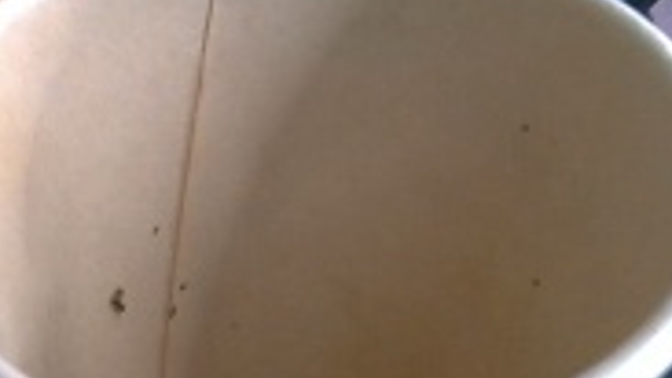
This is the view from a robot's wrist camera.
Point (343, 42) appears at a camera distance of 0.102 m.
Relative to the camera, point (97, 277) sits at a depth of 0.104 m.
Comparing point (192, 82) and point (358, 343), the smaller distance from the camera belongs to point (192, 82).
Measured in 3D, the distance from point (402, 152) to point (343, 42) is 0.018 m.
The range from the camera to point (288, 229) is 0.128 m.
